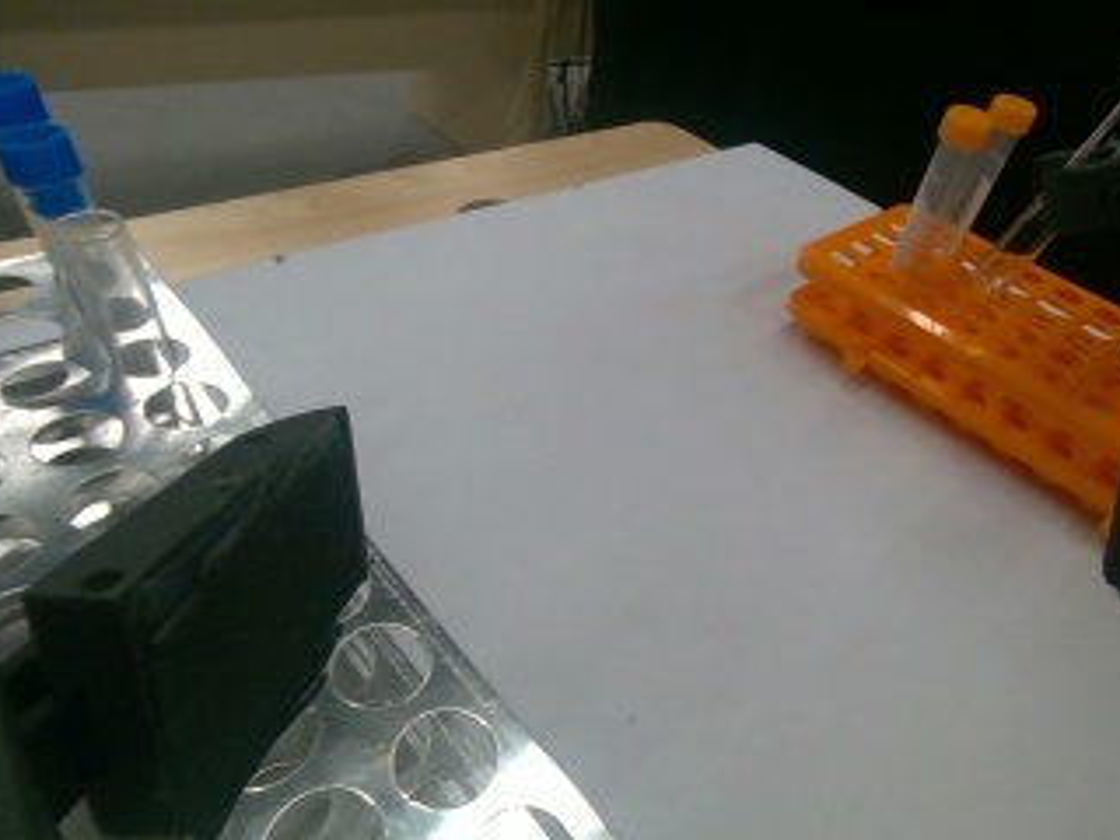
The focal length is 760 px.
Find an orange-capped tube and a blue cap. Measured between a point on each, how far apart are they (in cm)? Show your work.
Orange-capped tube: at (967, 127), depth ≈ 32.5 cm
Blue cap: at (1, 96), depth ≈ 18.7 cm
Difference across the image ≈ 30.0 cm
Depth difference = 32.5 - 18.7 = 13.8 cm
Distance = sqrt(difference across the image^2 + depth difference^2) = sqrt(30.0^2 + 13.8^2) = 33.0 cm
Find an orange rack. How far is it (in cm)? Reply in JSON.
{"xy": [1027, 358], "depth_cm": 34.6}
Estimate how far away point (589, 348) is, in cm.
36.9
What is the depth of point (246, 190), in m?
1.719
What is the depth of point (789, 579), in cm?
28.5
